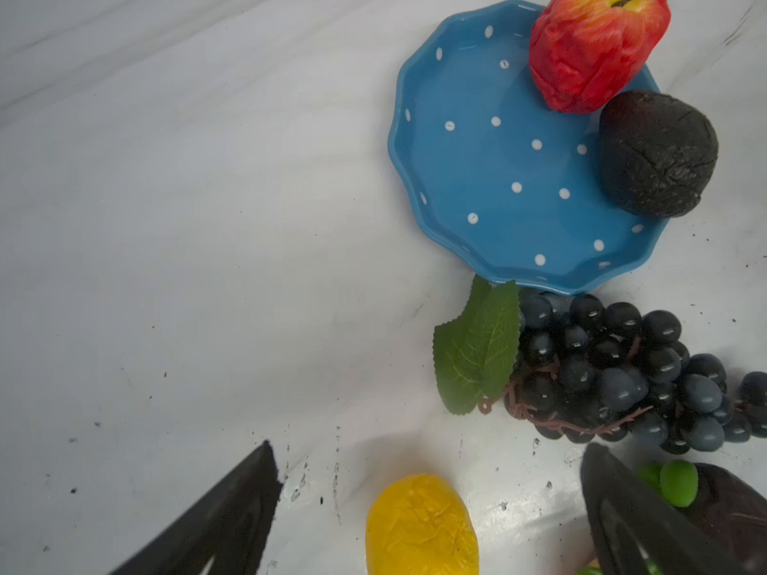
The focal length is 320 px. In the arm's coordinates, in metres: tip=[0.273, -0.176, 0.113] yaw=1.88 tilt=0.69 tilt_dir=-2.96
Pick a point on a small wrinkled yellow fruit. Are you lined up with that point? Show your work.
Small wrinkled yellow fruit: at (421, 537)
Going straight down, the gripper lands at: (413, 407)
Offset right in the picture ≈ 0.002 m
Offset up in the picture ≈ -0.048 m
Picture right, in the arm's axes = (cos(yaw), sin(yaw)) = (cos(1.88), sin(1.88)) = (-0.304, 0.953)
Picture up, in the arm's axes = (-sin(yaw), cos(yaw)) = (-0.953, -0.304)
Move = offset right · picture right + offset up · picture up = 0.002 · (-0.304, 0.953) + (-0.048) · (-0.953, -0.304) = (0.045, 0.016) m
Target = tip + move = (0.273, -0.176) + (0.045, 0.016) = (0.318, -0.160) m
Distance to move = √(0.045² + 0.016²) = 0.048 m
Lined up (within 0.02 m)? 0.048 ≥ 0.02, so no
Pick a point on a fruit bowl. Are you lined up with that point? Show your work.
Fruit bowl: at (494, 160)
Going straight down, the gripper lands at: (413, 407)
Offset right in the picture ≈ 0.052 m
Offset up in the picture ≈ 0.148 m
Picture right, in the arm's axes = (cos(yaw), sin(yaw)) = (cos(1.88), sin(1.88)) = (-0.304, 0.953)
Picture up, in the arm's axes = (-sin(yaw), cos(yaw)) = (-0.953, -0.304)
Move = offset right · picture right + offset up · picture up = 0.052 · (-0.304, 0.953) + 0.148 · (-0.953, -0.304) = (-0.157, 0.005) m
Target = tip + move = (0.273, -0.176) + (-0.157, 0.005) = (0.116, -0.171) m
Distance to move = √((-0.157)² + 0.005²) = 0.157 m
Lined up (within 0.02 m)? 0.157 ≥ 0.02, so no
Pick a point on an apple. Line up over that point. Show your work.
Apple: at (593, 39)
Going straight down, the gripper lands at: (413, 407)
Offset right in the picture ≈ 0.088 m
Offset up in the picture ≈ 0.182 m
Picture right, in the arm's axes = (cos(yaw), sin(yaw)) = (cos(1.88), sin(1.88)) = (-0.304, 0.953)
Picture up, in the arm's axes = (-sin(yaw), cos(yaw)) = (-0.953, -0.304)
Move = offset right · picture right + offset up · picture up = 0.088 · (-0.304, 0.953) + 0.182 · (-0.953, -0.304) = (-0.200, 0.029) m
Target = tip + move = (0.273, -0.176) + (-0.200, 0.029) = (0.073, -0.147) m
Distance to move = √((-0.200)² + 0.029²) = 0.202 m
Lined up to begin with (within 0.02 m)? 0.202 ≥ 0.02, so no
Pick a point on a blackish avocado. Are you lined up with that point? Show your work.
Blackish avocado: at (657, 146)
Going straight down, the gripper lands at: (413, 407)
Offset right in the picture ≈ 0.123 m
Offset up in the picture ≈ 0.130 m
Picture right, in the arm's axes = (cos(yaw), sin(yaw)) = (cos(1.88), sin(1.88)) = (-0.304, 0.953)
Picture up, in the arm's axes = (-sin(yaw), cos(yaw)) = (-0.953, -0.304)
Move = offset right · picture right + offset up · picture up = 0.123 · (-0.304, 0.953) + 0.130 · (-0.953, -0.304) = (-0.161, 0.078) m
Target = tip + move = (0.273, -0.176) + (-0.161, 0.078) = (0.112, -0.098) m
Distance to move = √((-0.161)² + 0.078²) = 0.179 m
Lined up (within 0.02 m)? 0.179 ≥ 0.02, so no
